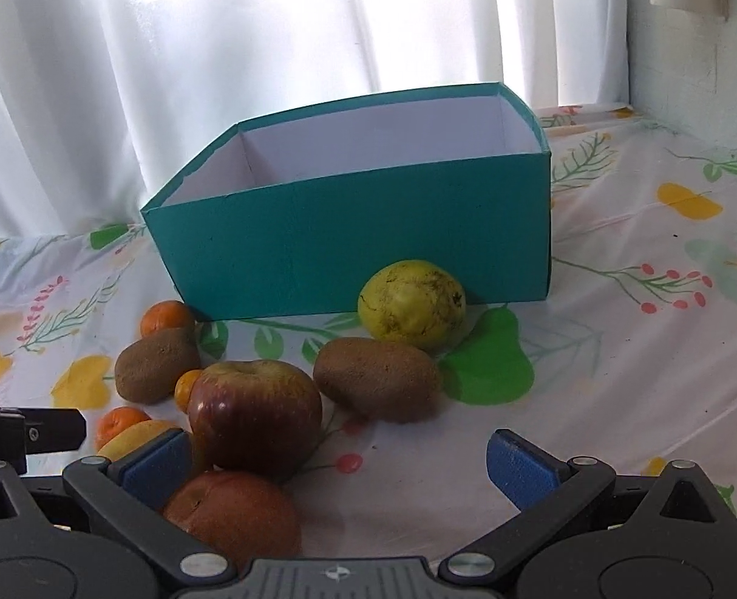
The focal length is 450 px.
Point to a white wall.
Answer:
(725,37)

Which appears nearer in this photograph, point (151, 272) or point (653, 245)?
point (653, 245)

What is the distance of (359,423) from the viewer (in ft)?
0.82

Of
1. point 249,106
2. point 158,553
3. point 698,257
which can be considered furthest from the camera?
point 249,106

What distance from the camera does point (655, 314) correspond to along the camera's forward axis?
0.888 feet

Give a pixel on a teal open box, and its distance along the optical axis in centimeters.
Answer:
(361,232), 28.7 centimeters

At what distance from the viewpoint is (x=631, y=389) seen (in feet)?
0.75

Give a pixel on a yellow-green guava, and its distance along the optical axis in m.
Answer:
[411, 297], 0.256 m

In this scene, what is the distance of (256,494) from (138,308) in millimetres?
289

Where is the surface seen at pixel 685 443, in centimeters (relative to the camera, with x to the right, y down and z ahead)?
(17.4, 7.4, 19.2)

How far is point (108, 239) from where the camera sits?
1.757 feet

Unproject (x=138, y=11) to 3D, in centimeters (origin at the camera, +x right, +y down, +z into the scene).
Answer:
(-25.4, -33.6, 39.1)

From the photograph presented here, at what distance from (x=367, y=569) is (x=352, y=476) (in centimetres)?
18.0

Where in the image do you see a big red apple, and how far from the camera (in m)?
(254, 414), 0.194 m

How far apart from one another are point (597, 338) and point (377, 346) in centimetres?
14.4

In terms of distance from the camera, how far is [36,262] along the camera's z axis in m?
0.49

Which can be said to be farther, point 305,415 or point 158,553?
point 305,415

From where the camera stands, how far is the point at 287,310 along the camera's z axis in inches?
13.36

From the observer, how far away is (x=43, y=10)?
348 millimetres

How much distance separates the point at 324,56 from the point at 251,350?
378 mm

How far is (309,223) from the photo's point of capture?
28.8 cm
